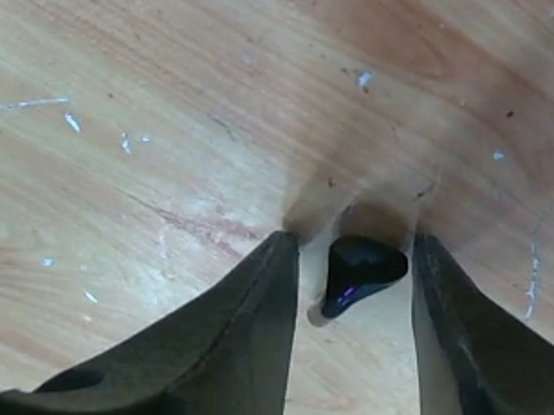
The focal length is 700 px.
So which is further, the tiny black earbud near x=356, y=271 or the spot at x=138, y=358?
tiny black earbud near x=356, y=271

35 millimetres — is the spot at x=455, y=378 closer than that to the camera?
nope

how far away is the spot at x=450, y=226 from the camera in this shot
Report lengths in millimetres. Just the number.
142

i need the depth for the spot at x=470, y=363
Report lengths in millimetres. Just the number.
80

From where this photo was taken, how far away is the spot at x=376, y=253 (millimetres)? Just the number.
145

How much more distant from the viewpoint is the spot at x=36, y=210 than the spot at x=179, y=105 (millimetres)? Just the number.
29

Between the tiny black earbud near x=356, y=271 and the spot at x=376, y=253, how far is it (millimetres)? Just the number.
5

